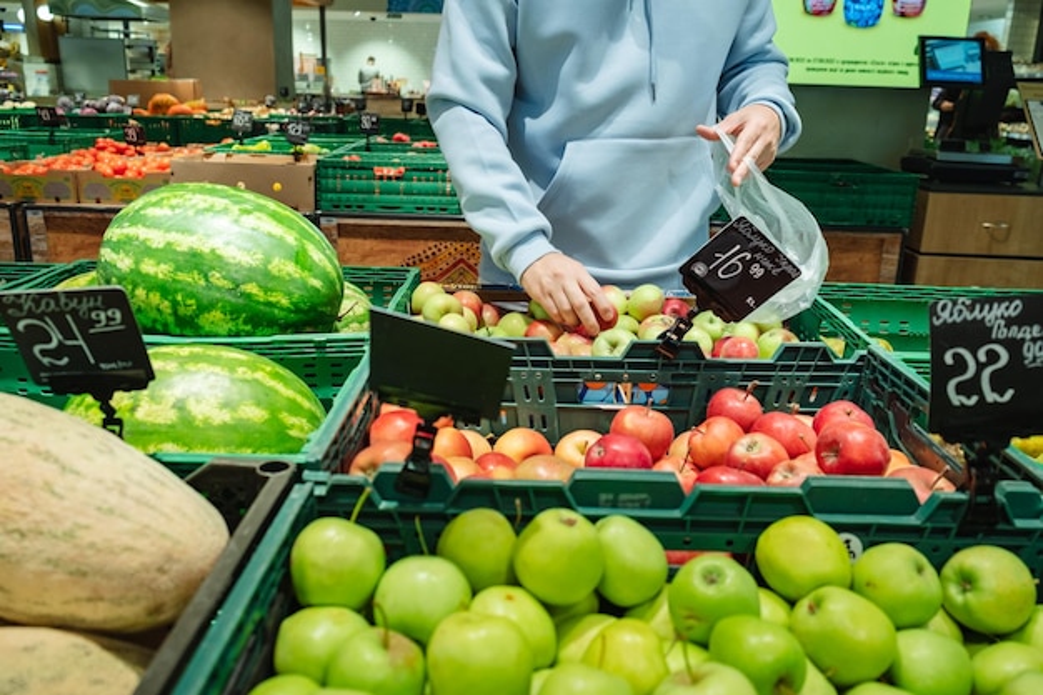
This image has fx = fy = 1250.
Q1. Determine the length of the small striped watermelon at column 212, row 404. Give it in m.
A1. 0.25 m.

Q2. Jaw opening for the price label holder at column 434, row 380 (m)?
A2. 0.11 m.

Q3. Which of the price label holder at column 434, row 380 and the cardboard box at column 254, row 175 is at the greater distance from the camera?
A3. The cardboard box.

Q4. What's the depth of the small striped watermelon at column 212, row 404 in this frame (m)?
A4. 1.23 m.

